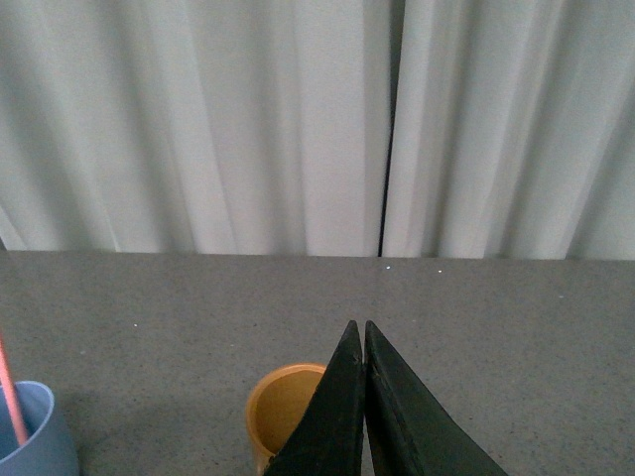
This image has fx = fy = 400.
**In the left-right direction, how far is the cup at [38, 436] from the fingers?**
Left 8.2 inches.

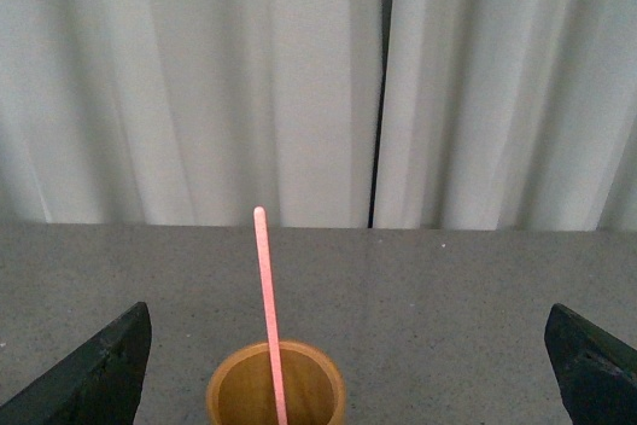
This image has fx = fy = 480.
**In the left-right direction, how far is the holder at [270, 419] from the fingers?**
Left 1.1 inches.

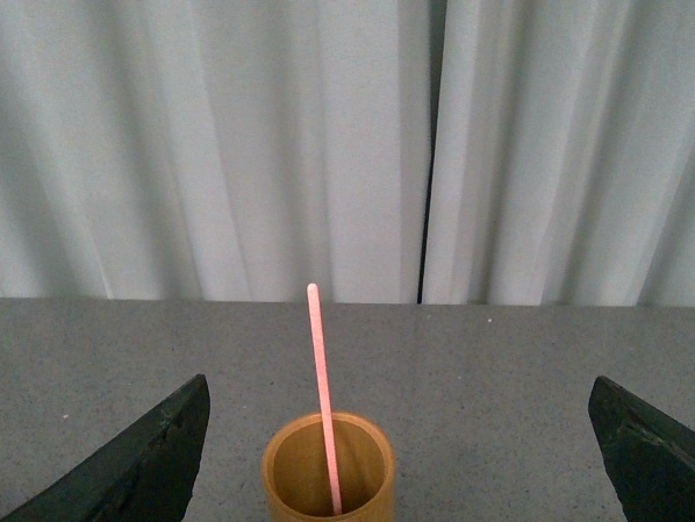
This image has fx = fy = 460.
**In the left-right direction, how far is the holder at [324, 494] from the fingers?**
Left 1.1 inches.

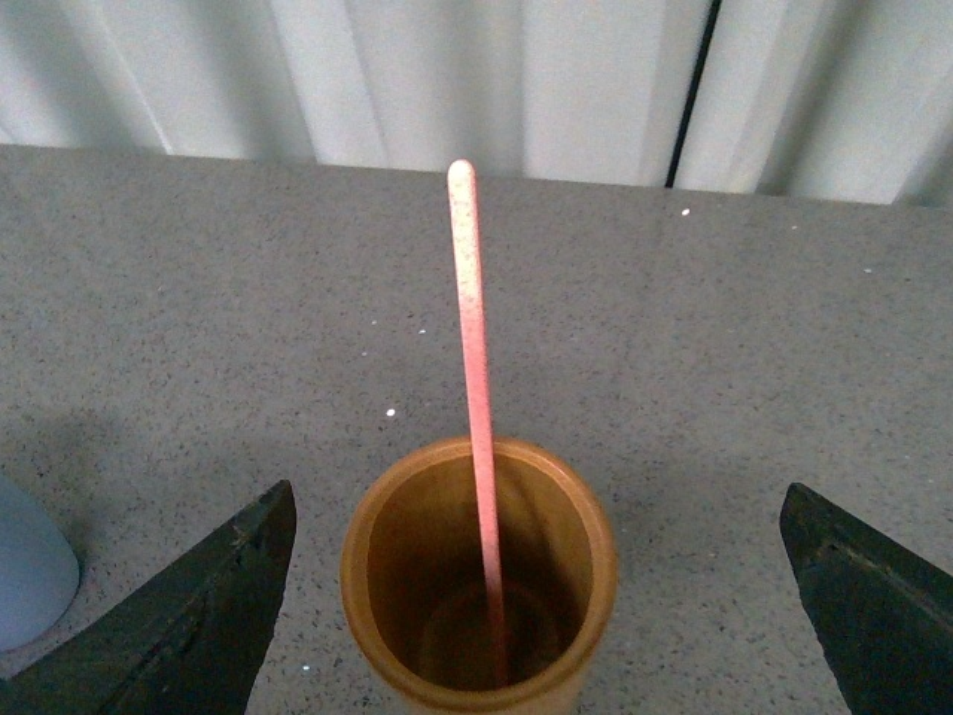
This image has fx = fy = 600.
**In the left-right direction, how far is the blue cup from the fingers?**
Left 8.1 inches.

